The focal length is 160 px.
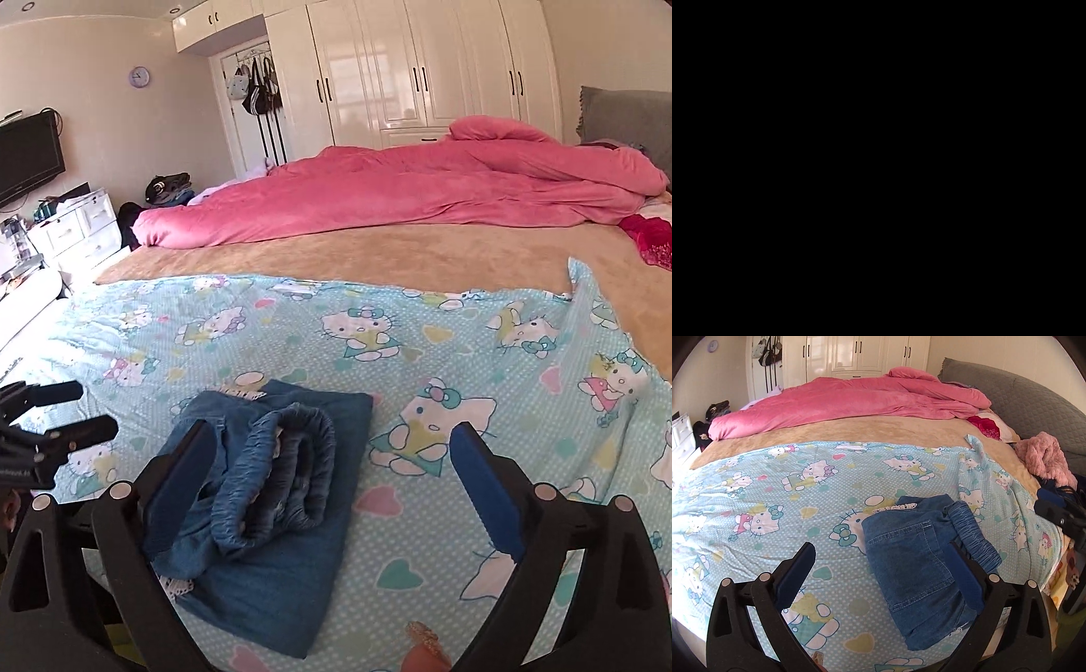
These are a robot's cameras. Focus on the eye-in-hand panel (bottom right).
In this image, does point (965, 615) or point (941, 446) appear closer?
point (965, 615)

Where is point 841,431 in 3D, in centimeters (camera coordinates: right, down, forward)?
(-13.3, -24.6, 51.8)

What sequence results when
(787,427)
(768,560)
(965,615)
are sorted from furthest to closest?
1. (787,427)
2. (768,560)
3. (965,615)

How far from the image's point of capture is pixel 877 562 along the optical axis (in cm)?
19.0

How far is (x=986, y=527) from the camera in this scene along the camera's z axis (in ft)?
0.882

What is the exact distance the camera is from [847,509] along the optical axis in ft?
0.918

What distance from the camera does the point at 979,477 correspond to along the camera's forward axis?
15.09 inches

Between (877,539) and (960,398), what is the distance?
1.098 metres

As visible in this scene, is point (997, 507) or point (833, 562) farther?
point (997, 507)

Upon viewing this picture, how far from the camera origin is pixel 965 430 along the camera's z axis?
71.7cm

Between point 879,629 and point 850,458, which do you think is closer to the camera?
point 879,629

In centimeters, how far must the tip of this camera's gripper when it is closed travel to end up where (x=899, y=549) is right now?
7.0

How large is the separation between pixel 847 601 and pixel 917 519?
5.74 inches

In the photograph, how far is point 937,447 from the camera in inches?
19.36

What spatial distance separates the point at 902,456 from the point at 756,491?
1.262ft

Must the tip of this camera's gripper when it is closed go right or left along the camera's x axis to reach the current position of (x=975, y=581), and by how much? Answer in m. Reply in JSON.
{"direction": "right", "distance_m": 0.051}

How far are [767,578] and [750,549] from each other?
21.8cm

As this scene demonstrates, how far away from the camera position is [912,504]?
0.255 m

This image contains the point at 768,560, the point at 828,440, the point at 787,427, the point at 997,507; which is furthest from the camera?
the point at 787,427

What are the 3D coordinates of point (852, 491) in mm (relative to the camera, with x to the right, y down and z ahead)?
(-51, -18, 310)

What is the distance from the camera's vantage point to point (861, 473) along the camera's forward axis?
354 mm

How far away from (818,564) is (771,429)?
0.660 meters

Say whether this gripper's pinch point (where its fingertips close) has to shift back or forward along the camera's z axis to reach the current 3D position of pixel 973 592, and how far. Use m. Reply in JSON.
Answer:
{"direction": "back", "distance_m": 0.067}

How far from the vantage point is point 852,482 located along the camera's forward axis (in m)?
0.330

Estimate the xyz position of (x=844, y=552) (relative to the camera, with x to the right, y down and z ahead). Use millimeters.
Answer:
(-51, 76, 224)

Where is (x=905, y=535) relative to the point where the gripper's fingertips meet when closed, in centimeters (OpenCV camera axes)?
(3.4, 0.9, 6.9)

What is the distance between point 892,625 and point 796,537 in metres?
0.196
